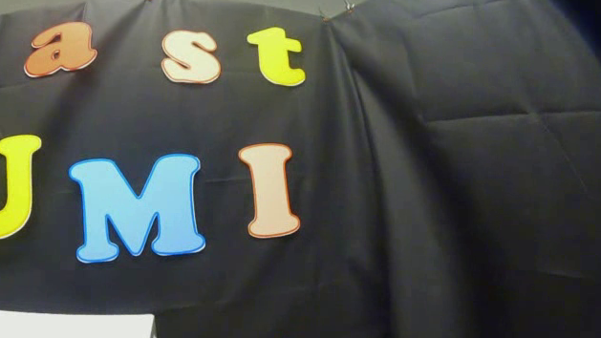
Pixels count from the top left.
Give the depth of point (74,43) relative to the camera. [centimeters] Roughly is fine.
Its depth is about 66 centimeters.

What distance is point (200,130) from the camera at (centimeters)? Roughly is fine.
Maybe 80 centimeters.

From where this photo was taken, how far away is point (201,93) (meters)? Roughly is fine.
I'd say 0.83 meters.

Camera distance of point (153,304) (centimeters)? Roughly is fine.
I'd estimate 65 centimeters.

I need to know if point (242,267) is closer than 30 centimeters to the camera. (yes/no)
no

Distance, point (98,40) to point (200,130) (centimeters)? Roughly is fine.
It comes to 45 centimeters.

